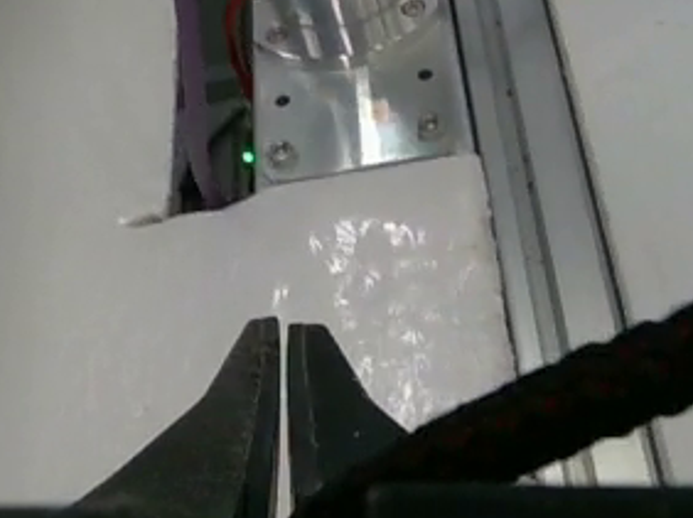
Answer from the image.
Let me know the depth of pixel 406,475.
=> 3.0 in.
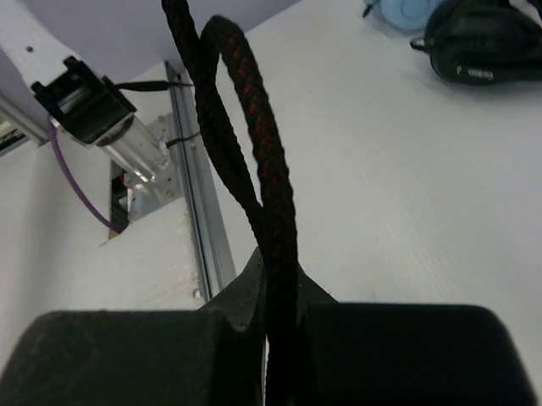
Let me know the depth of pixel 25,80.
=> 14.0 in.
